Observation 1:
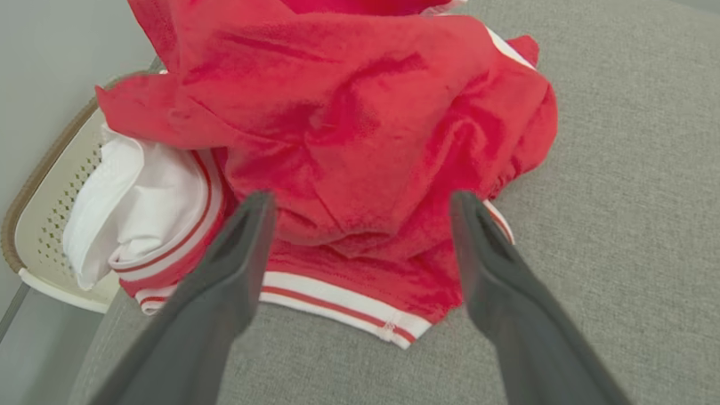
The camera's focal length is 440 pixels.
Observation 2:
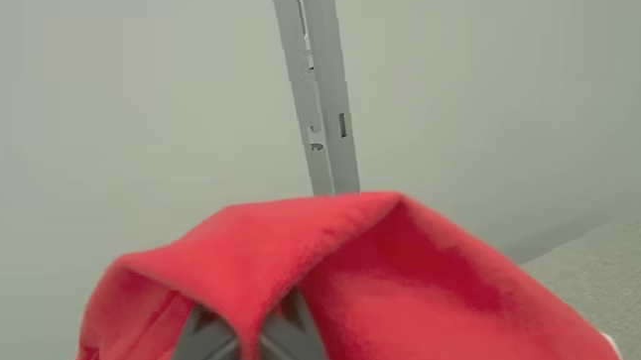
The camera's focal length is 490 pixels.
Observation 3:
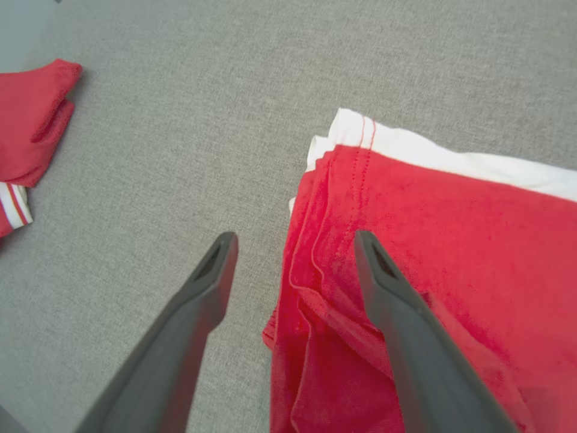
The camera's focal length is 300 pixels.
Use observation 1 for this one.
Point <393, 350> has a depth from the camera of 23 cm.
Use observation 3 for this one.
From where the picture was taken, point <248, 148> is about 22 cm away.
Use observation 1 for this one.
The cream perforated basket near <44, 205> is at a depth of 49 cm.
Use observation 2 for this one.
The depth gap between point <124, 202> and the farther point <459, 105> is 18 cm.
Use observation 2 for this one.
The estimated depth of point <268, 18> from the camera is 60 cm.
